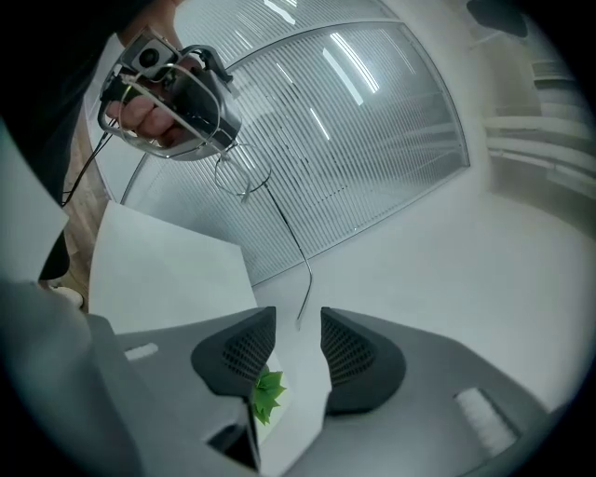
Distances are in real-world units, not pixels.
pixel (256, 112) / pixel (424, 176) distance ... 34.6 inches
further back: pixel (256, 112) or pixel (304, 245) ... pixel (304, 245)
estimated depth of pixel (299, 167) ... 22.8 inches
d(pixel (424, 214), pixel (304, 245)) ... 26.1 inches
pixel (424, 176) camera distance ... 22.5 inches
